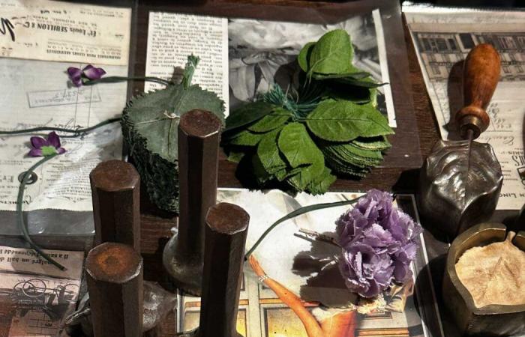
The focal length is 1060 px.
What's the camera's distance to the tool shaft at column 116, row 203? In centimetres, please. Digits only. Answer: 80.0
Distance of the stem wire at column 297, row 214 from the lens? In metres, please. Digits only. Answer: 1.010
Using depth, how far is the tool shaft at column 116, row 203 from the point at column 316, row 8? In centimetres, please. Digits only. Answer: 46.8
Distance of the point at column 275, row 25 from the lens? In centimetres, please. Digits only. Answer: 116.1
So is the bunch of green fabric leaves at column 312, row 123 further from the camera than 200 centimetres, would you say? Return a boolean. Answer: false
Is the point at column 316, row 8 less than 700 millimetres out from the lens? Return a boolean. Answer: false
